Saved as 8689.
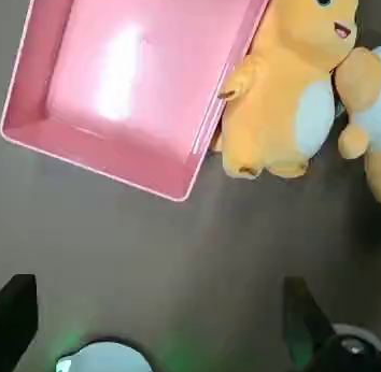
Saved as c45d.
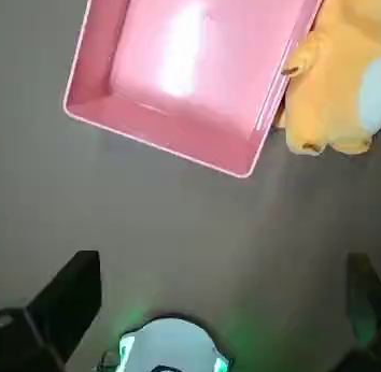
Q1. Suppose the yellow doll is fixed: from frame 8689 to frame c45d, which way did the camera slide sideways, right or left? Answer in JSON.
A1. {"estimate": "left"}

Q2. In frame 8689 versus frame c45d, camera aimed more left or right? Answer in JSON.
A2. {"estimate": "right"}

